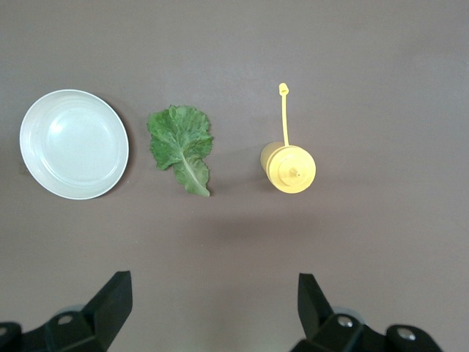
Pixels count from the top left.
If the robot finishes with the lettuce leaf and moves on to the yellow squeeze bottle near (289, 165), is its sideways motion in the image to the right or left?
Right.
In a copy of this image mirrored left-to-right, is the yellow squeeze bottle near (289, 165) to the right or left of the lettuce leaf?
Left.
